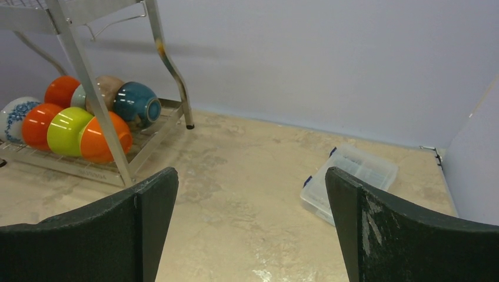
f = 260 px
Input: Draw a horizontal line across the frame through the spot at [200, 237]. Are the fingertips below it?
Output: No.
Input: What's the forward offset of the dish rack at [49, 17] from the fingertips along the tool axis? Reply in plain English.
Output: Roughly 9.1 inches ahead of the tips.
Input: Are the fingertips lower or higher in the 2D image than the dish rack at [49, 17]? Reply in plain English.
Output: The fingertips are lower in the 2D image.
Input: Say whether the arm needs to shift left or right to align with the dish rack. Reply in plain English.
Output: Left for the dish rack.
